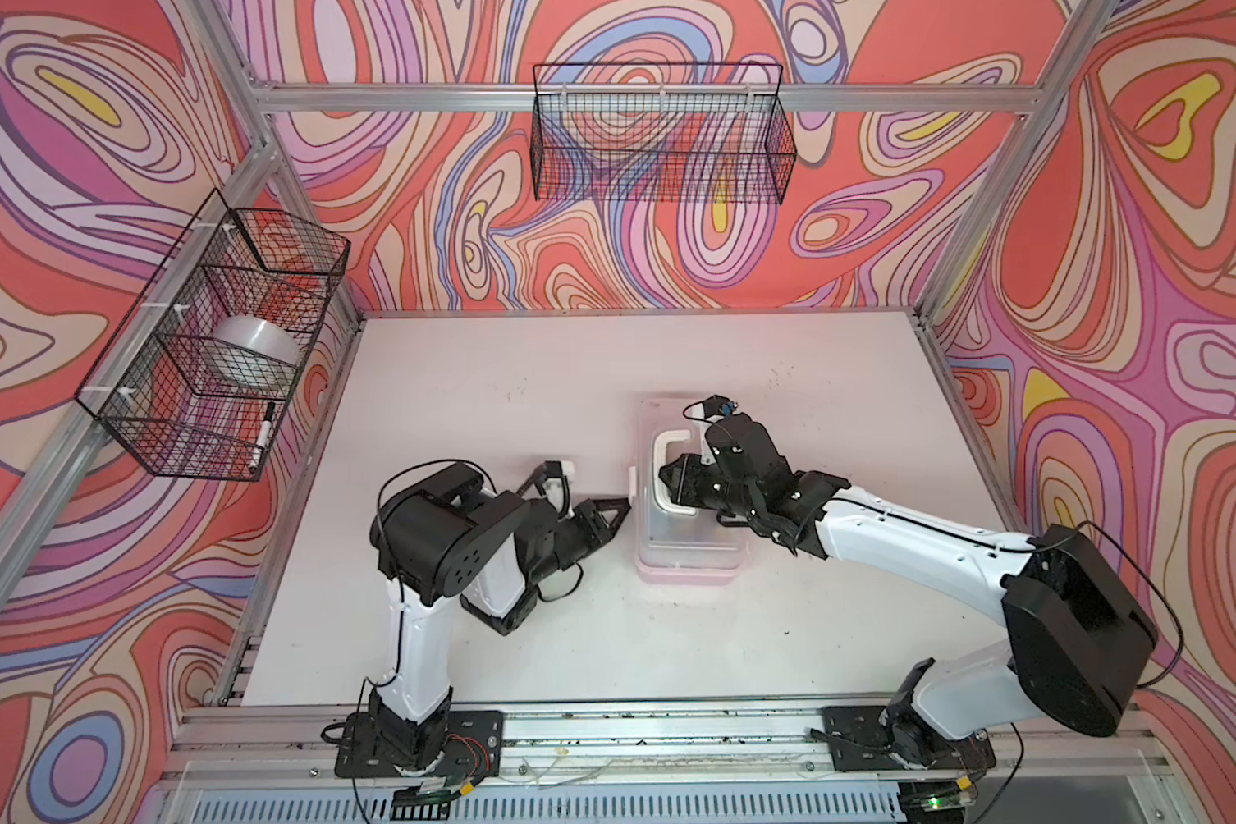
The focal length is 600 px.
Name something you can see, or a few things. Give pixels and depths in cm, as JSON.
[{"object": "aluminium base rail", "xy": [592, 765], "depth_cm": 73.6}, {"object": "grey duct tape roll", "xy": [266, 337], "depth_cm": 75.1}]
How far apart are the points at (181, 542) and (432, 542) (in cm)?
48.4
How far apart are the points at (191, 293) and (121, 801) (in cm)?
58.2
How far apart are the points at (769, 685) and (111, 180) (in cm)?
100.6
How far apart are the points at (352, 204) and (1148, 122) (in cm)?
119.1
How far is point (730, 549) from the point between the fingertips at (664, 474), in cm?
13.6
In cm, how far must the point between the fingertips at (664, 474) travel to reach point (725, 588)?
18.9
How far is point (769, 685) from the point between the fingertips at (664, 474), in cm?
30.7
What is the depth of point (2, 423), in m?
0.552
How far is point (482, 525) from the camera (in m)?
0.551
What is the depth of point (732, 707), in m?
0.780
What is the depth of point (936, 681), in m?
0.625
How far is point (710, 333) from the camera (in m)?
1.254
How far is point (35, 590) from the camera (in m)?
0.587
